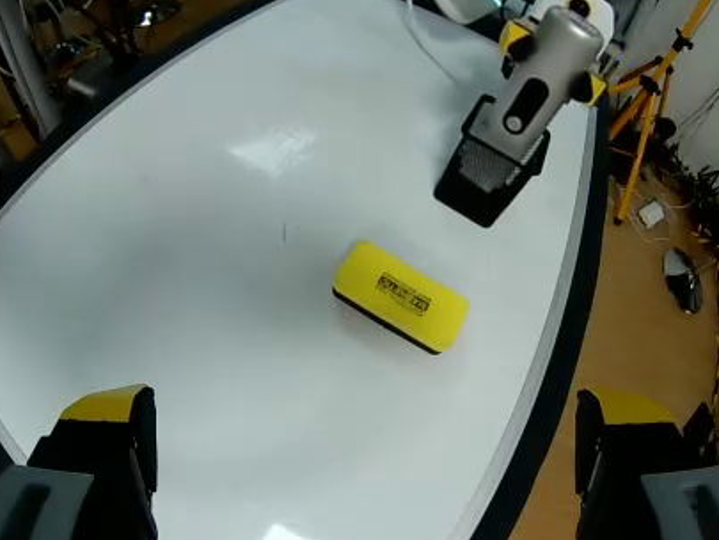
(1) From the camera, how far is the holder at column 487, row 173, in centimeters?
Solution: around 32.3 cm
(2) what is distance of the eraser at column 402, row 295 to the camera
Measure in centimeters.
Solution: around 30.3 cm
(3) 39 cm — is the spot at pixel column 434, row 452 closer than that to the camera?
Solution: yep
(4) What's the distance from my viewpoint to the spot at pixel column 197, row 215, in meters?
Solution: around 0.332 m
